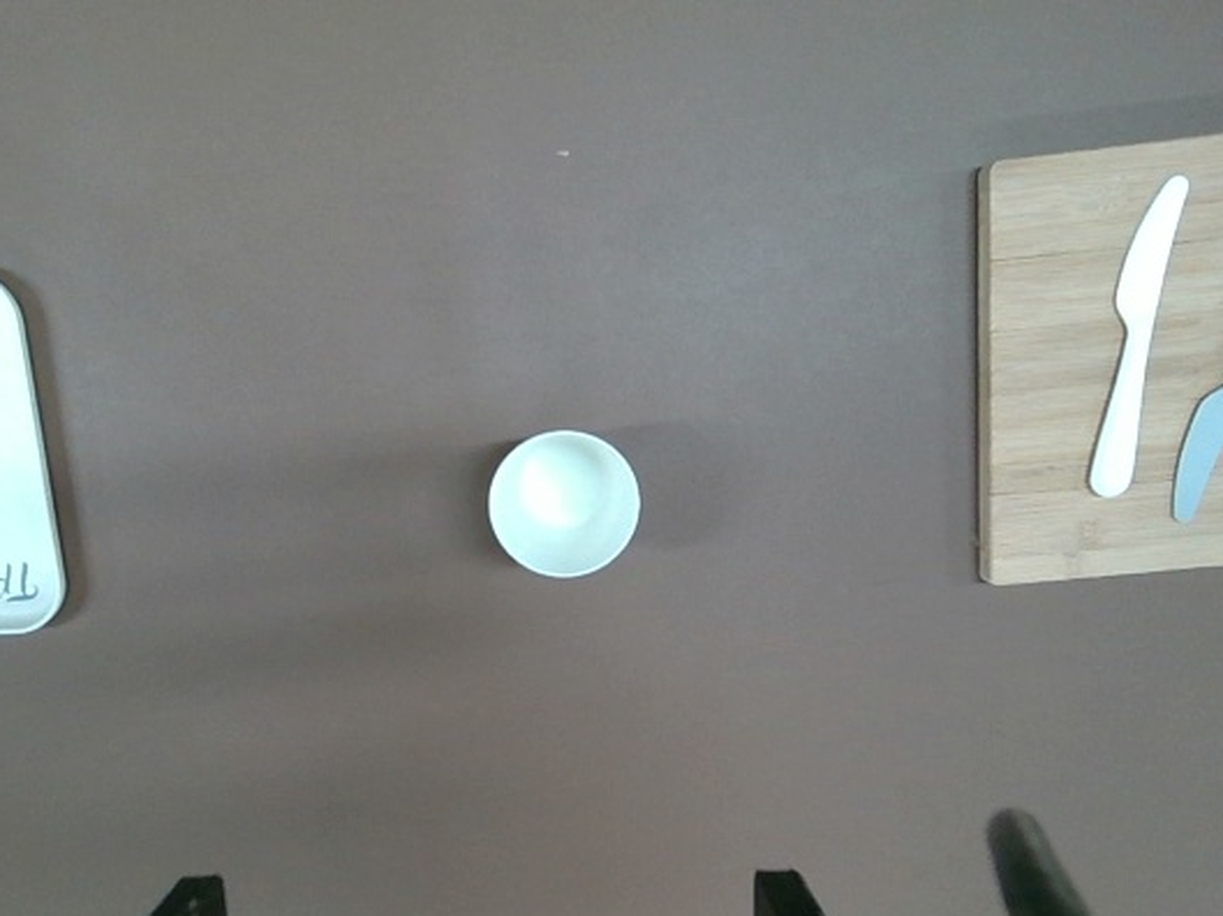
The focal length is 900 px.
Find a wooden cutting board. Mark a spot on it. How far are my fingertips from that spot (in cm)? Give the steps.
Where the fingertips would meet: at (489, 884), depth ≈ 16.4 cm
Wooden cutting board: at (1060, 213), depth ≈ 48.5 cm
Ahead = object depth - fingertip depth = 48.5 - 16.4 = 32.1 cm
Right of the fingertips ≈ 29.0 cm
Down from the fingertips ≈ -24.8 cm
Straight-line distance = √(ahead² + right² + down²) = √(32.1² + 29.0² + (-24.8)²) = 49.9 cm
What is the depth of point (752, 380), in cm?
52.1
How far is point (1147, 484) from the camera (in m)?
0.516
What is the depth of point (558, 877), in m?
0.595
